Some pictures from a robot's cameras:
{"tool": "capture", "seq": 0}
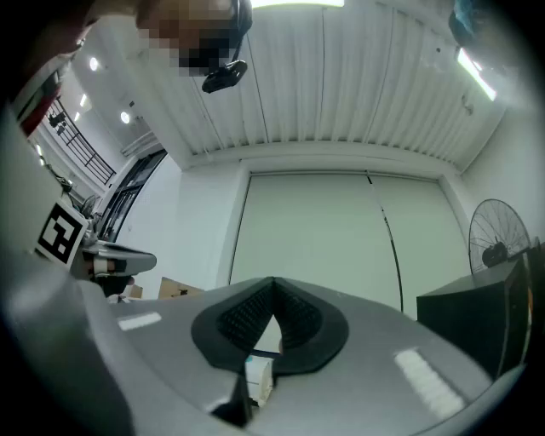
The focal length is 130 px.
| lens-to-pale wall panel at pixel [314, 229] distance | 4.2 ft |
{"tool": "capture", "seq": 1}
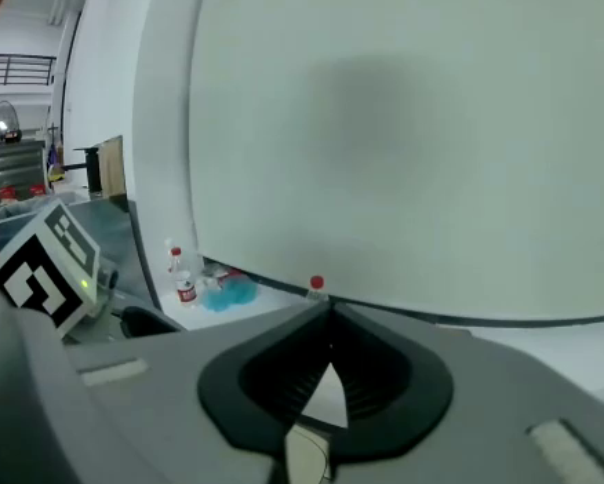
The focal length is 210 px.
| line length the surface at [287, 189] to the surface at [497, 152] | 1.7 ft |
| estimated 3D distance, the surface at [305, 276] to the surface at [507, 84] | 2.4 ft |
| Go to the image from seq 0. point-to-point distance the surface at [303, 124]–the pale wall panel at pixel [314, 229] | 4.2 ft |
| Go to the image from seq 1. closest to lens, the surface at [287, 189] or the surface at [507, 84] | the surface at [507, 84] |
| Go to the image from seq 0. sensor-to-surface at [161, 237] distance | 4.3 ft |
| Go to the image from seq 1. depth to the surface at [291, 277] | 2.2 ft |
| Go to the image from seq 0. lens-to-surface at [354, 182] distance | 4.8 ft |
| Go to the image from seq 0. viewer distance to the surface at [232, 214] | 4.3 ft |
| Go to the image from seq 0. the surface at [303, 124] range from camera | 4.6 ft |
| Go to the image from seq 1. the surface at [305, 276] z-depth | 2.1 ft |
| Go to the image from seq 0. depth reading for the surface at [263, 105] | 4.0 ft |
